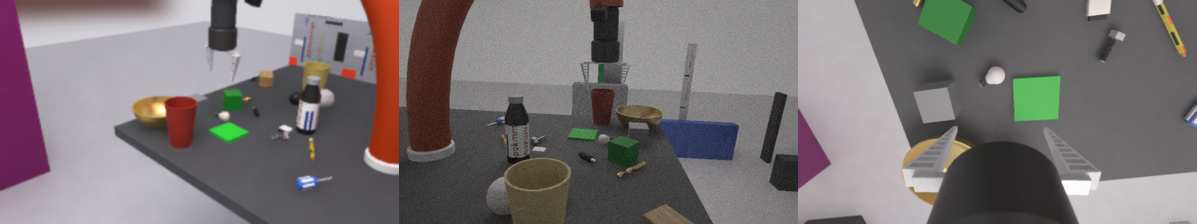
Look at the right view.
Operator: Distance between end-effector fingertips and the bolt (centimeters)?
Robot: About 20.5 centimetres
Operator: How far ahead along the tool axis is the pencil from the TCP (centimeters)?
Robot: About 12.1 centimetres
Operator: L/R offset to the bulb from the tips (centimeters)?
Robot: Left 0.9 centimetres
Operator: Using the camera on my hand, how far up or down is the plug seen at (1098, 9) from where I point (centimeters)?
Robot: Up 11.2 centimetres
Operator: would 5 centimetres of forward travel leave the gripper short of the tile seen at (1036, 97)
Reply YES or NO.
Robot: YES
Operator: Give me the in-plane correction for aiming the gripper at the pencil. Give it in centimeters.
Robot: Right 22.8 centimetres / up 9.1 centimetres
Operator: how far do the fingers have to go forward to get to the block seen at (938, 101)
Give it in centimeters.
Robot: About 8.7 centimetres
